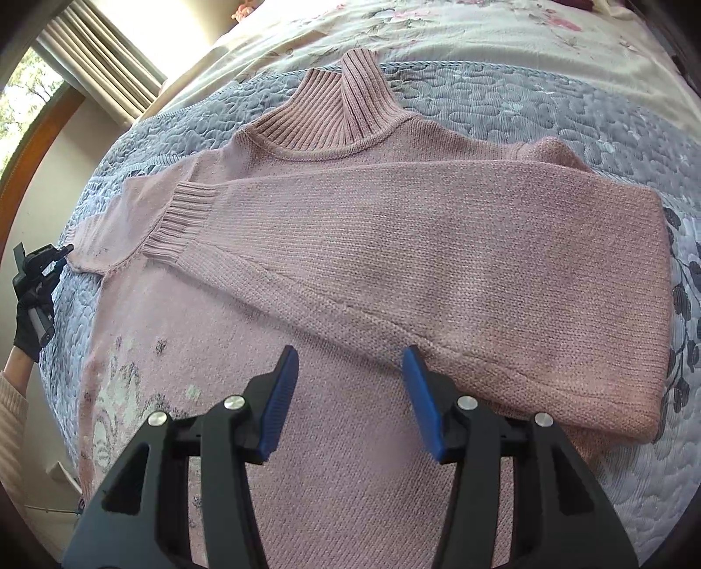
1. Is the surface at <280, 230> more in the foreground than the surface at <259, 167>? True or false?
True
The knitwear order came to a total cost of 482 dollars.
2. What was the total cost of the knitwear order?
The knitwear order cost 482 dollars in total.
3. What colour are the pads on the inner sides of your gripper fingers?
Blue
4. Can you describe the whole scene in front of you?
A knitted high-necked sweater is spread out on a quilted bed cover, with one sleeve folded across its front. A gloved hand holding a dark device reaches in from the left, near the end of the other sleeve. Beyond the bed there are floral bedding, a curtain and part of a window.
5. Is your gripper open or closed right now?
My gripper is open, with a gap between its two fingers.
